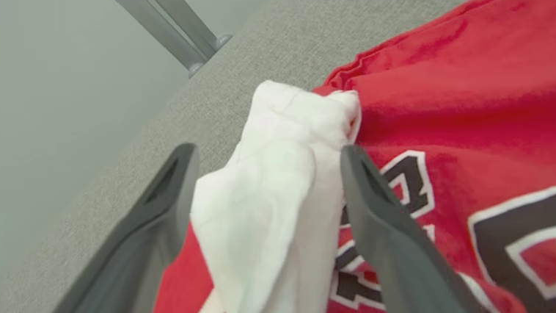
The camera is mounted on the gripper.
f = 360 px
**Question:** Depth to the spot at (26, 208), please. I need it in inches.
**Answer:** 23.3 in

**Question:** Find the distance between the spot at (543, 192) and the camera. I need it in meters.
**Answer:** 0.105 m

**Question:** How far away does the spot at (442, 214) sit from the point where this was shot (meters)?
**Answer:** 0.125 m

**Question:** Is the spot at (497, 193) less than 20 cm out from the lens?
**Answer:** Yes

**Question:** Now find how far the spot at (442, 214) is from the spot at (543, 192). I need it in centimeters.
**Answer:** 3.0 cm

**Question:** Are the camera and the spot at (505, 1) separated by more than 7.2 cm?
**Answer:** Yes

